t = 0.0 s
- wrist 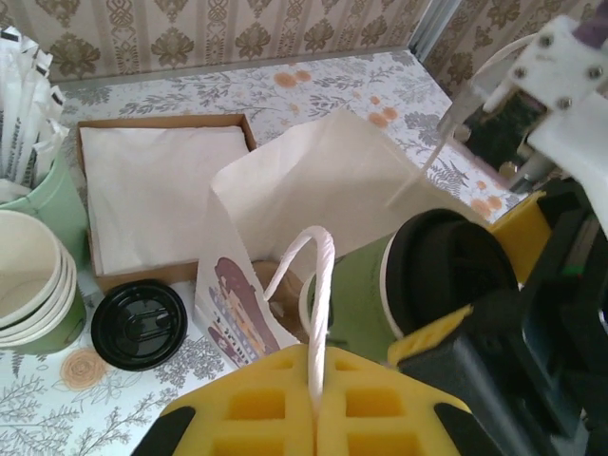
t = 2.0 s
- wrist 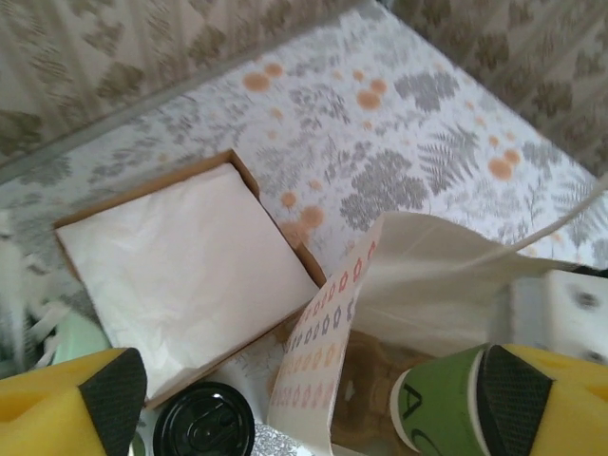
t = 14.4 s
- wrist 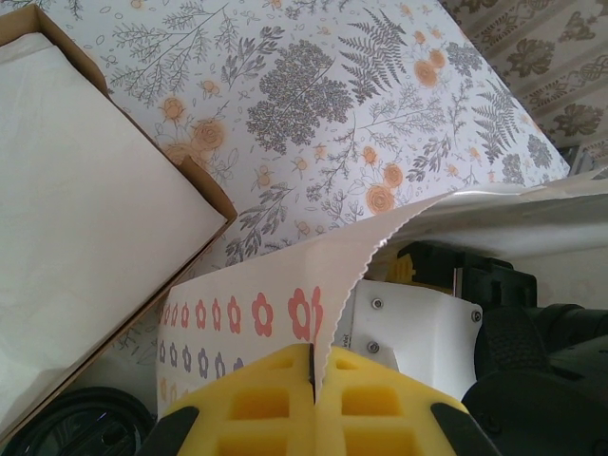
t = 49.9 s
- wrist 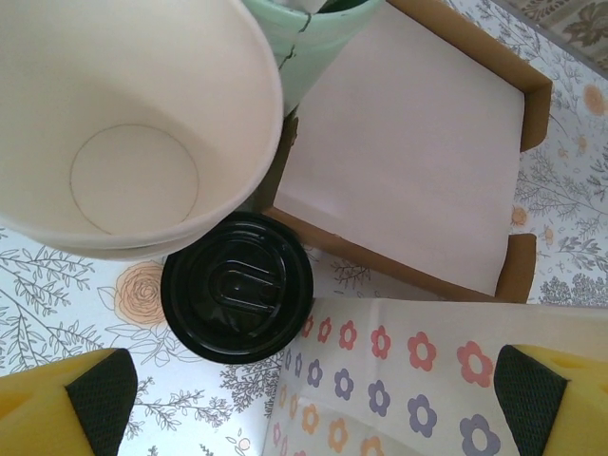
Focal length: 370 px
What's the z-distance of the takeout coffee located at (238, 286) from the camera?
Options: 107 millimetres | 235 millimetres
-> 235 millimetres
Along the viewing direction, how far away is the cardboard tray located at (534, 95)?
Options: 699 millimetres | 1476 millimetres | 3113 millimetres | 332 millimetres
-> 332 millimetres
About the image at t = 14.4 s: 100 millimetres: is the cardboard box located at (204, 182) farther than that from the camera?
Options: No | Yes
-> Yes
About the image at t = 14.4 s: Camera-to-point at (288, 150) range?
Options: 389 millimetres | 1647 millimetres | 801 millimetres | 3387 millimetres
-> 389 millimetres
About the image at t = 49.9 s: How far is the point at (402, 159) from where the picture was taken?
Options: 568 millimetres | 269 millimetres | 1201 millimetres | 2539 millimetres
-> 269 millimetres
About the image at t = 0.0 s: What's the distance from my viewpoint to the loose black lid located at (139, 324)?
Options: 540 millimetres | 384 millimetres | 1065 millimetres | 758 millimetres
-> 384 millimetres
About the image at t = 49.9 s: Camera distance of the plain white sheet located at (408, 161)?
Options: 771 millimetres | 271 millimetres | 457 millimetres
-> 271 millimetres
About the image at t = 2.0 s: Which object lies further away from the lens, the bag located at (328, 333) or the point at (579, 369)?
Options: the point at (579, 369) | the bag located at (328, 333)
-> the bag located at (328, 333)
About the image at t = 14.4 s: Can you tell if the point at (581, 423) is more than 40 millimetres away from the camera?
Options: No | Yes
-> Yes
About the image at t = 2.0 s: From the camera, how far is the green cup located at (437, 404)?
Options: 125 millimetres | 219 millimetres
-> 219 millimetres
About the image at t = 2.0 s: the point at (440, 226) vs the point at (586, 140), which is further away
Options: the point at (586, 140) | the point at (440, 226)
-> the point at (586, 140)
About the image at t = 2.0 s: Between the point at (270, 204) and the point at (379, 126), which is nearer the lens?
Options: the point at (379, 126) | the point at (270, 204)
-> the point at (270, 204)
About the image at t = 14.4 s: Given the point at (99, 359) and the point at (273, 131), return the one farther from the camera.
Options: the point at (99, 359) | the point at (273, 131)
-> the point at (273, 131)
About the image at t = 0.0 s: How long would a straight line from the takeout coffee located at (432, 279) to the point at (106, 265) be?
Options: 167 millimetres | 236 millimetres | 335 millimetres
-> 335 millimetres
